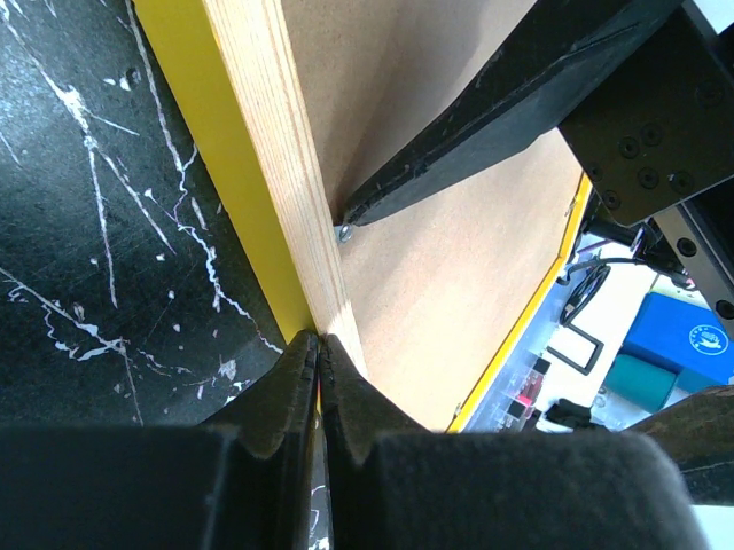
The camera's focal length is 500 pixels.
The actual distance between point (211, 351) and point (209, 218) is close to 4.1 cm.
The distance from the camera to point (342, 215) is 14.6 cm.
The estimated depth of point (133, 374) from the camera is 11.3 cm.
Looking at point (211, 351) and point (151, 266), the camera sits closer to point (151, 266).
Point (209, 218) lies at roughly 11.4 cm from the camera.
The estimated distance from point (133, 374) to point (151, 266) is 2.8 cm.
